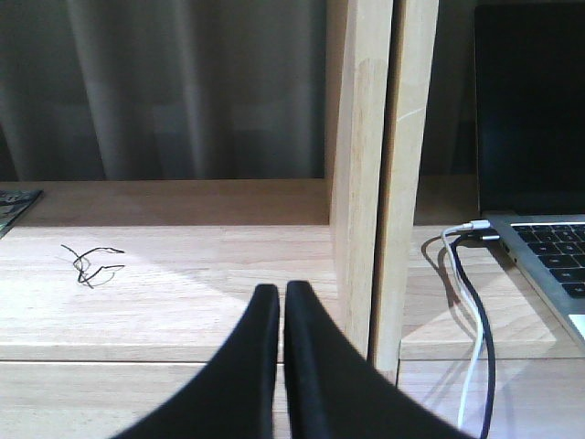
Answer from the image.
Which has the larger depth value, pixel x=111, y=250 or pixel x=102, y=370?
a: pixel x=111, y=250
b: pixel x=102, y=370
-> a: pixel x=111, y=250
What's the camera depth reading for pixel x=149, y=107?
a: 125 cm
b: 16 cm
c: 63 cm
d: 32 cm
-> c: 63 cm
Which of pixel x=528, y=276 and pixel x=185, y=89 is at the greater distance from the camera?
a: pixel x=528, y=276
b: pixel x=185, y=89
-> b: pixel x=185, y=89
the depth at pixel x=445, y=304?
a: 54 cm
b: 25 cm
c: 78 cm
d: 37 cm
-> d: 37 cm
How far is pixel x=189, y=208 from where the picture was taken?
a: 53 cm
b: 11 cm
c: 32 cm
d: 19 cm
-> a: 53 cm
